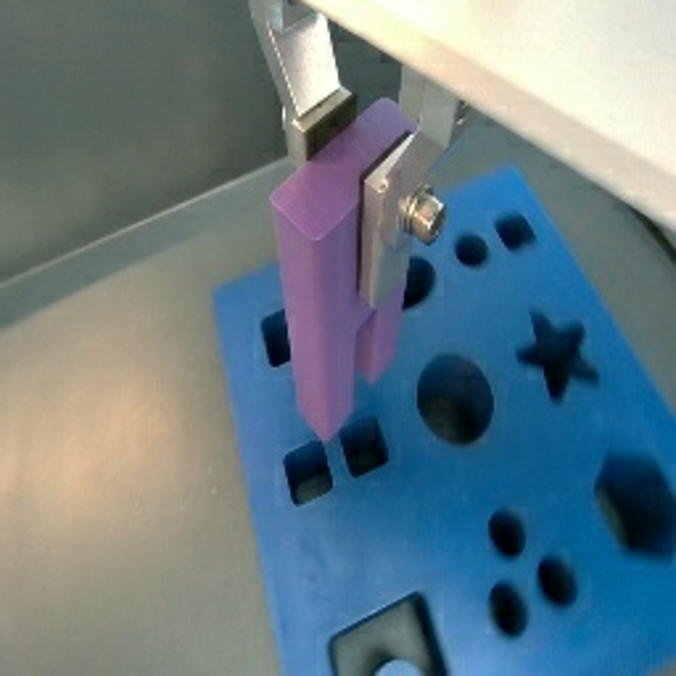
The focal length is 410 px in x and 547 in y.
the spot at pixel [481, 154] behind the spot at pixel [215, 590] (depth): 13 centimeters.
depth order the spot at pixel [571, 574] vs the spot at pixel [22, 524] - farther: The spot at pixel [22, 524].
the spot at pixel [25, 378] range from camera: 31 centimeters.
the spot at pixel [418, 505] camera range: 21 centimeters.
